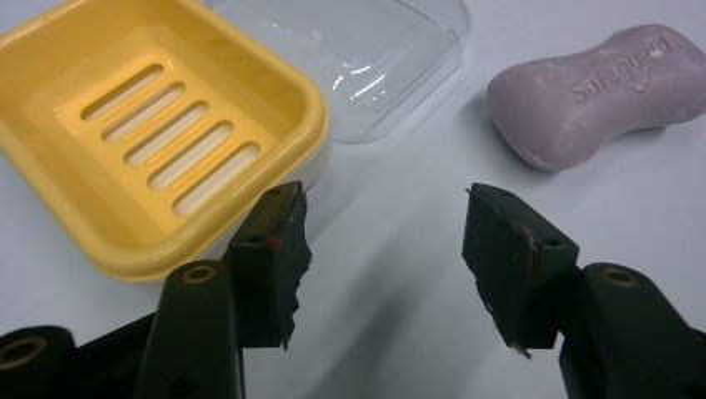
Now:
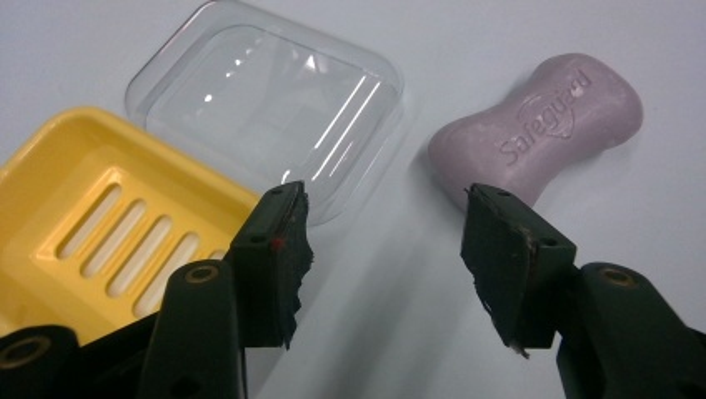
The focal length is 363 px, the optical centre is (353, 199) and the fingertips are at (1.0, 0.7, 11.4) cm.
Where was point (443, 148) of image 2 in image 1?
[508, 82]
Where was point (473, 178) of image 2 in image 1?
[536, 111]
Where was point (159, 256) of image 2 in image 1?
[182, 140]
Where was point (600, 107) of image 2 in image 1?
[678, 70]
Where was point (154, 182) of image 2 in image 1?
[201, 69]
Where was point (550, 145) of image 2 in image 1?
[622, 95]
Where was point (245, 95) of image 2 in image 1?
[322, 6]
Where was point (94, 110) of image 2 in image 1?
out of view
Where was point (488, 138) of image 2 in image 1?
[558, 76]
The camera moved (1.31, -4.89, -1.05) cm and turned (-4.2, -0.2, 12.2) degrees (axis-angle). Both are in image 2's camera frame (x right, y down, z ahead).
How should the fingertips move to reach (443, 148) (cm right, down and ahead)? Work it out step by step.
In image 1: (508, 82)
Lens distortion: small
Corrected for the turn = (508, 82) rotated by (4.2, 0.2, -12.2) degrees = (482, 20)
Disparity in y = 20 - 148 = -128 px
Pixels from centre = 20 - 199 = -179 px
Depth = (focal length · move down - pixels from centre · move ahead) / disparity = (363 · (-4.89) - (-179) · (-1.05)) / (-128) = (-1775.07 - 187.95) / (-128) = -1963.02 / (-128) = 15.3 cm
Right of the camera = (x - centre x) · depth / focal length = (443 - 353) · 15.3 / 363 = 3.8 cm
Down from the camera = (y - centre y) · depth / focal length = (148 - 199) · 15.3 / 363 = -2.1 cm
From the fingertips = (right, down, depth) - fingertips = (3.8, -2.1, 15.3) - (1.0, 0.7, 11.4) = (2.8, -2.8, 3.9) cm
Between the fingers? no
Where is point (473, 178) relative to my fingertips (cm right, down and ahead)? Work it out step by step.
In image 1: (536, 111)
Lens distortion: small
Corrected for the turn = (536, 111) rotated by (4.2, 0.2, -12.2) degrees = (516, 44)
Disparity in y = 44 - 178 = -134 px
Pixels from centre = 44 - 199 = -155 px
Depth = (focal length · move down - pixels from centre · move ahead) / disparity = (363 · (-4.89) - (-155) · (-1.05)) / (-134) = (-1775.07 - 162.75) / (-134) = -1937.82 / (-134) = 14.5 cm
Right of the camera = (x - centre x) · depth / focal length = (473 - 353) · 14.5 / 363 = 4.8 cm
Down from the camera = (y - centre y) · depth / focal length = (178 - 199) · 14.5 / 363 = -0.8 cm
From the fingertips = (right, down, depth) - fingertips = (4.8, -0.8, 14.5) - (1.0, 0.7, 11.4) = (3.8, -1.5, 3.1) cm
Between the fingers? no
